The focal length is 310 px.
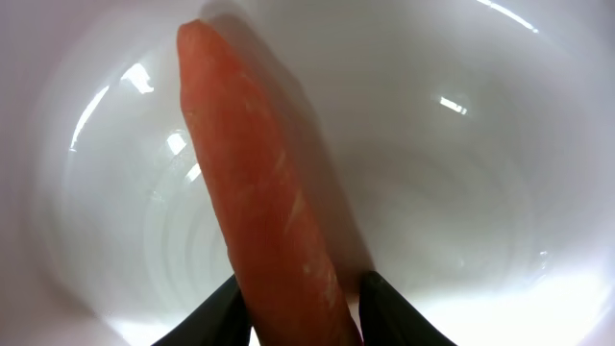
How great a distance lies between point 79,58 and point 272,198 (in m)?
0.053

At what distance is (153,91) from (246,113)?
0.023m

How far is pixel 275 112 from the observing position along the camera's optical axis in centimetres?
7.6

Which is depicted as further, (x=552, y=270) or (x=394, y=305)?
(x=552, y=270)

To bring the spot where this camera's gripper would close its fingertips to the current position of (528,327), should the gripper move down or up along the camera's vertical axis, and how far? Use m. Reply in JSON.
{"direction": "down", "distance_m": 0.018}

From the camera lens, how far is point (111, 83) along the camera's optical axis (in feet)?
0.233

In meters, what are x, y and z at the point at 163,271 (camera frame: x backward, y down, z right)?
(-0.095, 0.030, -0.044)

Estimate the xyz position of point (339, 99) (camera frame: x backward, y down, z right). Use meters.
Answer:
(-0.073, -0.017, 0.007)

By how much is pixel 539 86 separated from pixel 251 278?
0.080 m

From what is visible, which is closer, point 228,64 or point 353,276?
point 228,64

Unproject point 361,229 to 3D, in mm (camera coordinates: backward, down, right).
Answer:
(-89, 16, 15)

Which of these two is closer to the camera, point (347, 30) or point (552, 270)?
point (347, 30)

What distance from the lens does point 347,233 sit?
89 mm

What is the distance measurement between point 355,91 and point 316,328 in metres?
0.058

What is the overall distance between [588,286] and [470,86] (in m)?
0.073

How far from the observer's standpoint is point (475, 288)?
96 millimetres

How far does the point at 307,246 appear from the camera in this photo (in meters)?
0.076

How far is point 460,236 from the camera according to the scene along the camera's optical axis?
0.087 m

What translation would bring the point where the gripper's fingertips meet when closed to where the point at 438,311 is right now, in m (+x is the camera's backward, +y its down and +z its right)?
(-0.006, 0.012, 0.044)

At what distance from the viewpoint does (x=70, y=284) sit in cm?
9.2

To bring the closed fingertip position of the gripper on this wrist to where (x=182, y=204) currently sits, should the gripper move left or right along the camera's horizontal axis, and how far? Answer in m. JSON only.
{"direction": "left", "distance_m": 0.034}

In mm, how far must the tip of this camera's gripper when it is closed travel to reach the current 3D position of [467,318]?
56

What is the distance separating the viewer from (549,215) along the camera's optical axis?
8.2 cm

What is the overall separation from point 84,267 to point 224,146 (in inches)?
2.46

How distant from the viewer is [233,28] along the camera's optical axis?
6.7 centimetres
